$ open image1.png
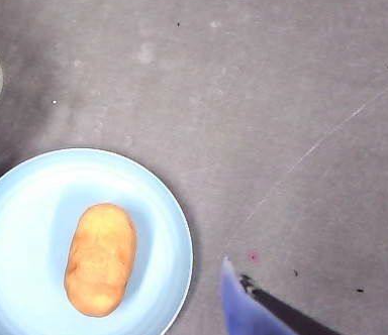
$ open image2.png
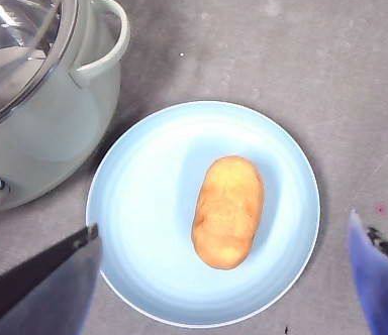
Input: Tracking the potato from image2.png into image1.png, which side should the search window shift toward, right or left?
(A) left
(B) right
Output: A
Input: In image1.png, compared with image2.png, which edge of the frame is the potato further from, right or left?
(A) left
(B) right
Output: B
